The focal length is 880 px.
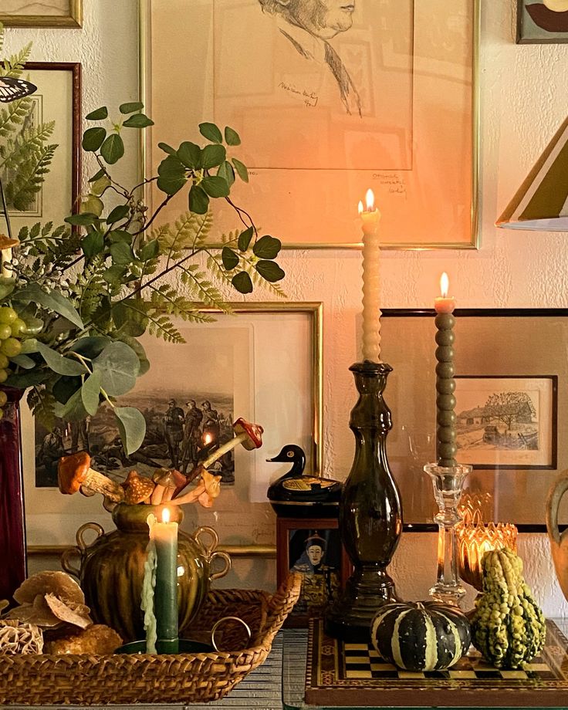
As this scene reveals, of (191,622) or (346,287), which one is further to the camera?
(346,287)

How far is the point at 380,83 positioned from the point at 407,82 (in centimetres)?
4

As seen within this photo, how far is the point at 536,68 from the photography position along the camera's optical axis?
3.97 ft

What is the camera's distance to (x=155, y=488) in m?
1.00

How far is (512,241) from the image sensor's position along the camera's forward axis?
1.21 metres

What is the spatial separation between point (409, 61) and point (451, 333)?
40cm

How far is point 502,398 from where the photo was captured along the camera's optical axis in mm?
1203

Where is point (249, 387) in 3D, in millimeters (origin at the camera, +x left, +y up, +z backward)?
(47, -44, -1209)

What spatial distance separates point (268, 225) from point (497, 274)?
0.32 meters

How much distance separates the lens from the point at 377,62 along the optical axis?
120cm

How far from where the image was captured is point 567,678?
890mm

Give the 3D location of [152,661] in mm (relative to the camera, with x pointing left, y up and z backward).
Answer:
(126, -294, -838)

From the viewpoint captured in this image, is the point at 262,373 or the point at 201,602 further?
the point at 262,373

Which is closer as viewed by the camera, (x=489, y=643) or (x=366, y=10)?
(x=489, y=643)

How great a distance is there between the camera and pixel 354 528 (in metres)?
1.02

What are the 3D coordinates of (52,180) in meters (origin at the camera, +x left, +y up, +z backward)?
(0.32, 0.24, -1.21)

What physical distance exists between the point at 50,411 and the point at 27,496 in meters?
0.34

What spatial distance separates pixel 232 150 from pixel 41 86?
279mm

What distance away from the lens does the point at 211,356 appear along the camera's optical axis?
121 cm

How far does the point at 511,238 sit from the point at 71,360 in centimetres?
66

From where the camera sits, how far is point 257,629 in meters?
1.01
